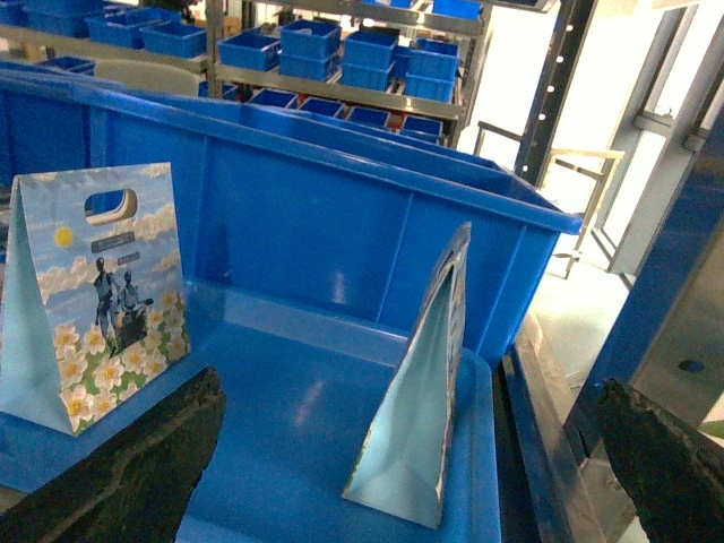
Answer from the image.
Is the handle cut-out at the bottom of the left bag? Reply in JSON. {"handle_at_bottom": false, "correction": "The handle cut-out is at the top of the left bag."}
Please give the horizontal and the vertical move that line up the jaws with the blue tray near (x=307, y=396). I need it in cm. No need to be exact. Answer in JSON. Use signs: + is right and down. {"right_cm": -6, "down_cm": 19}
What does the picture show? Two upright bags stand in a large bin, between dark gripper fingers, with shelves of stacked bins in the background.
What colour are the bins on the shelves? Blue
